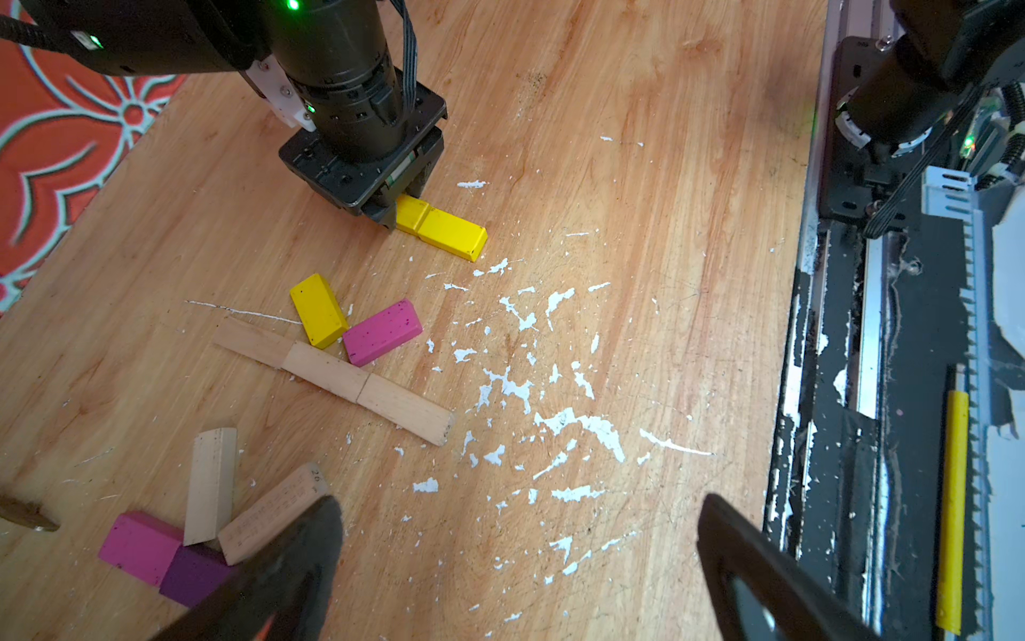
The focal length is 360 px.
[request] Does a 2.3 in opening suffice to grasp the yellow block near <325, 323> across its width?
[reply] yes
